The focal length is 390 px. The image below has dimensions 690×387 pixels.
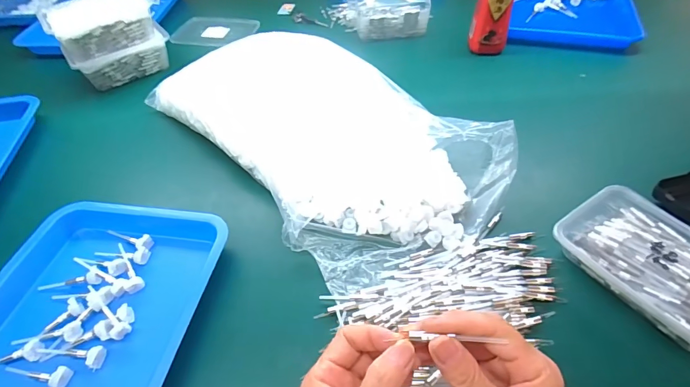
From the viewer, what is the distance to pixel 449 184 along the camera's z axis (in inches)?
19.14

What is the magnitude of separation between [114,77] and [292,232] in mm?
513

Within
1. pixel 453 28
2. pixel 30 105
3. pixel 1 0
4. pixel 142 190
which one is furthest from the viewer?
pixel 1 0

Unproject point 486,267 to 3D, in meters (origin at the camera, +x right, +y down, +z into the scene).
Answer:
(0.148, 0.077, 0.408)

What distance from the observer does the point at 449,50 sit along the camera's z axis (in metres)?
0.780

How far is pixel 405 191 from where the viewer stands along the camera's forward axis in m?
0.487

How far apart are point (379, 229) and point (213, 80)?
34.0cm

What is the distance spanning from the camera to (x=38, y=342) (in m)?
0.377

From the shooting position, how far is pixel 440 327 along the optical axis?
24.4 centimetres

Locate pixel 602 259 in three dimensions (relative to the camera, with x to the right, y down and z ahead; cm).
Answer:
(26.2, 6.7, 39.8)

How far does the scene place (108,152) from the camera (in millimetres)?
624

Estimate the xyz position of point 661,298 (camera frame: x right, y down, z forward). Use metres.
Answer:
(0.291, 0.096, 0.361)

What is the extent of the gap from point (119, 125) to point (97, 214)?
24.0cm

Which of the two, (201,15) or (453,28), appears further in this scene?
(201,15)

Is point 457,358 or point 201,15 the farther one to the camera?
point 201,15

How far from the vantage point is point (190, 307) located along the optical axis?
1.240 feet

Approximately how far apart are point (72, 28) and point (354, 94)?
47.6cm

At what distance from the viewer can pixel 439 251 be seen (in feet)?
1.430

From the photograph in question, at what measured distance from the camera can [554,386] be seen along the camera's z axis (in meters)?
0.233

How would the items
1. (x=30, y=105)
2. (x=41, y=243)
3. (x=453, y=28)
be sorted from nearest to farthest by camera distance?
(x=41, y=243) → (x=30, y=105) → (x=453, y=28)

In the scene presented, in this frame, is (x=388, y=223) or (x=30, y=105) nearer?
(x=388, y=223)

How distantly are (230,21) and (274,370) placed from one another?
793mm

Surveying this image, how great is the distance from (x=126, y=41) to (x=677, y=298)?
83.9 centimetres
